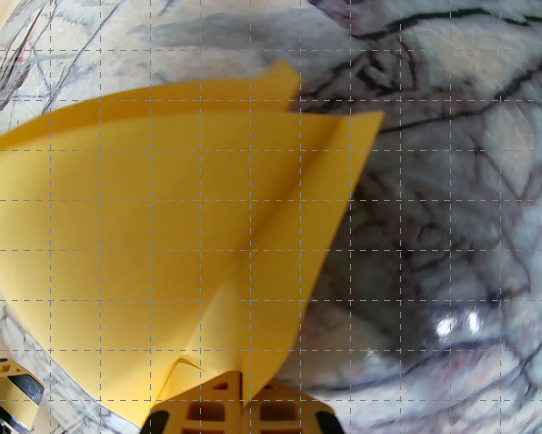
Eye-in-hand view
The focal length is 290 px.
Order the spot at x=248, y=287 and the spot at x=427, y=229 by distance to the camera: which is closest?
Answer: spot at x=427, y=229
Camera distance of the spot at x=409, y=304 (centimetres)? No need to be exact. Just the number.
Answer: 7
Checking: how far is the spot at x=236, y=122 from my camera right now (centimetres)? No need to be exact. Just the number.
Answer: 6
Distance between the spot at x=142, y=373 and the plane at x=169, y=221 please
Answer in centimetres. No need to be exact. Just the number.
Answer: 8
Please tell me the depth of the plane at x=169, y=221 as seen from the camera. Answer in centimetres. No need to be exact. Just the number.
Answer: 8
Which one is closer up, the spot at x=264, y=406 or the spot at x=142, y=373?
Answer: spot at x=264, y=406
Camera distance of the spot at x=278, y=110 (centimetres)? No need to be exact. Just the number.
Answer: 7
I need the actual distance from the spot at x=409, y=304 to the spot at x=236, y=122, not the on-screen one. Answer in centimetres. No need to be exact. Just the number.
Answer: 7
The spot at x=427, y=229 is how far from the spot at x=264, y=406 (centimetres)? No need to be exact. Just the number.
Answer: 6
